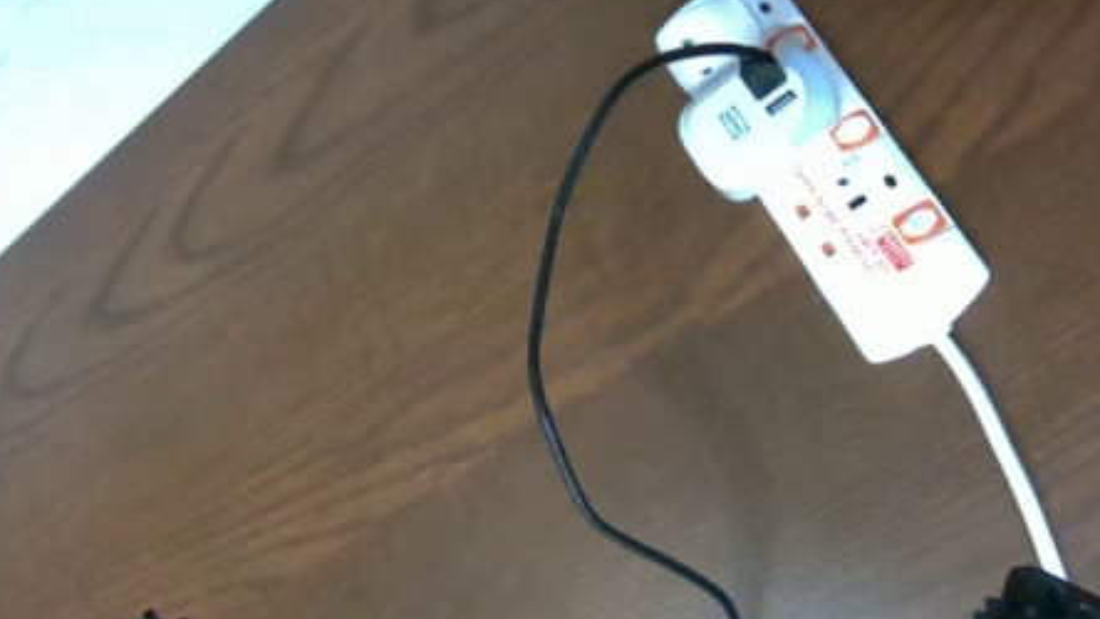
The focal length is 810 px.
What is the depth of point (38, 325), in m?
0.630
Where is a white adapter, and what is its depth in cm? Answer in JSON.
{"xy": [794, 149], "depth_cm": 36.6}
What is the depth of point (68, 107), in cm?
55.4
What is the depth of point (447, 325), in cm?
49.0
